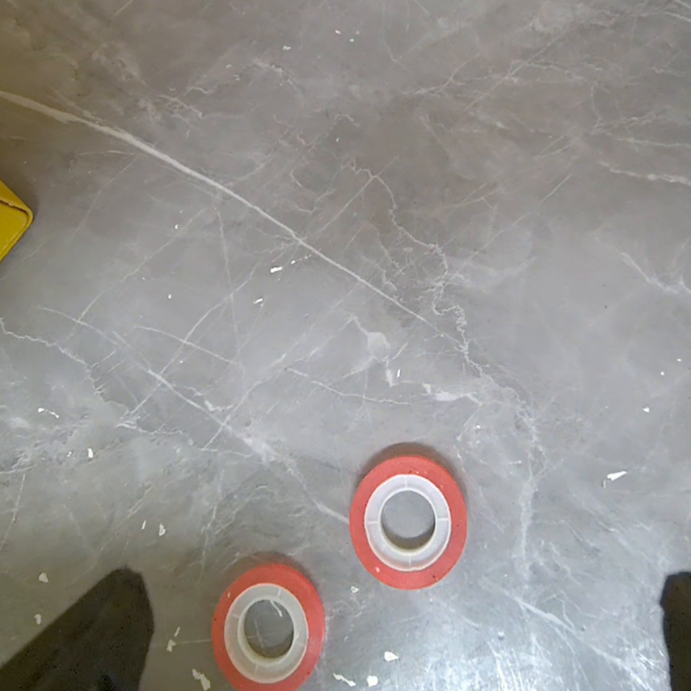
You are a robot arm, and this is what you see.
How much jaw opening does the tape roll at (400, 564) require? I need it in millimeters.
Maybe 54 millimeters.
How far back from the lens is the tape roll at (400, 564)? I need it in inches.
Looks like 9.8 inches.
